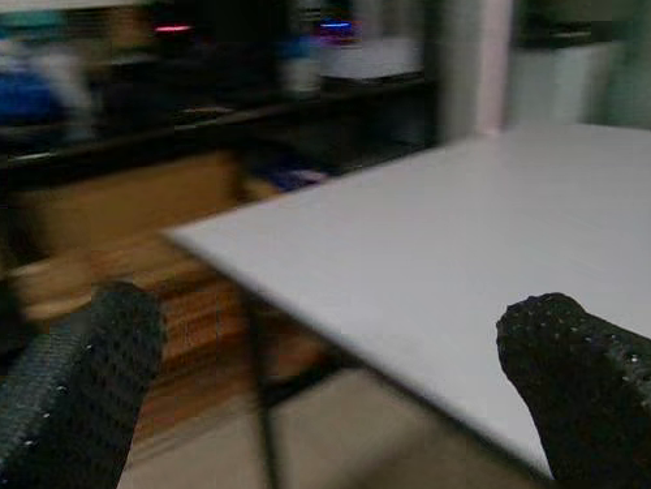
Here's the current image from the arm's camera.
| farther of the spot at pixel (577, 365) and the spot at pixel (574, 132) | spot at pixel (574, 132) |
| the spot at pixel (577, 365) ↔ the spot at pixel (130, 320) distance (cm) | 7.1 |
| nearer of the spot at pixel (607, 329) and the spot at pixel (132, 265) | spot at pixel (607, 329) |
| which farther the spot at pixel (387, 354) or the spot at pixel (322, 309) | spot at pixel (322, 309) |
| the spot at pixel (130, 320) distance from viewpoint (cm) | 8.6 |
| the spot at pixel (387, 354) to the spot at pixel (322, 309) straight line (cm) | 7.9 |
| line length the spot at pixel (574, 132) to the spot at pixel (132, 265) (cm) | 86.3 |
